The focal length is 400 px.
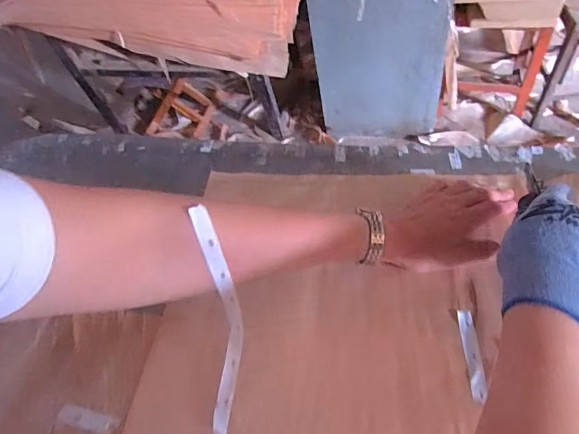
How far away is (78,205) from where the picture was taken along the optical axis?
288mm

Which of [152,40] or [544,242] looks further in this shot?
[152,40]

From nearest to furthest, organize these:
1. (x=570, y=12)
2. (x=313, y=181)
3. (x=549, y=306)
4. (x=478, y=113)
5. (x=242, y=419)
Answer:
(x=549, y=306) → (x=242, y=419) → (x=313, y=181) → (x=570, y=12) → (x=478, y=113)

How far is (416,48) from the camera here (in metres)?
1.272

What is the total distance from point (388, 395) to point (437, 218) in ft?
0.591

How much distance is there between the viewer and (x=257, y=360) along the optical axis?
0.381m

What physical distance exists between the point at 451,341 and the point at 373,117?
48.56 inches

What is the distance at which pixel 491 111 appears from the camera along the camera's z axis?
60.78 inches

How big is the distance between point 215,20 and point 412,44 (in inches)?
23.91

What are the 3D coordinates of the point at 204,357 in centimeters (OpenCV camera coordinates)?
(-7.8, 13.2, 38.8)

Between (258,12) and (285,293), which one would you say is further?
(258,12)

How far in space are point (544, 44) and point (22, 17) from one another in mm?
1746

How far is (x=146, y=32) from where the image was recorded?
4.149 ft

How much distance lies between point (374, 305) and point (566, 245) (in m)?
0.182

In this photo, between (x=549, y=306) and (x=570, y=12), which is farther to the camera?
(x=570, y=12)

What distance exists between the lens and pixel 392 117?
4.767 ft

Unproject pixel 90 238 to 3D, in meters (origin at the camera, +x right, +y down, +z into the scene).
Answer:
(-0.131, 0.014, 0.287)

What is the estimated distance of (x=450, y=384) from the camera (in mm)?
334

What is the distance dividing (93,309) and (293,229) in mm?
160

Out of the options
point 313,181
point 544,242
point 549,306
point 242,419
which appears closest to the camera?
point 549,306

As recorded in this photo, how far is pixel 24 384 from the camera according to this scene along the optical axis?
419mm

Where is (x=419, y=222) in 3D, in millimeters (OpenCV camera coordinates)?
(135, 6, 401)

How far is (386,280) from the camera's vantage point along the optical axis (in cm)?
40.1
